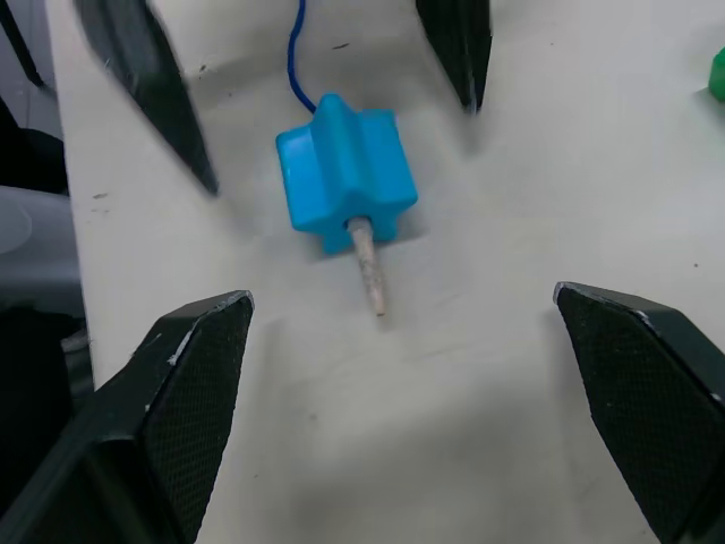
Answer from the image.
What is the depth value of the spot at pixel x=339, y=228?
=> It's 12.2 cm away.
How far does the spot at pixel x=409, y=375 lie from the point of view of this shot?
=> I'd say 11.4 cm.
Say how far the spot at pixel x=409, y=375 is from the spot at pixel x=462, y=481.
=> Just about 2.7 cm.
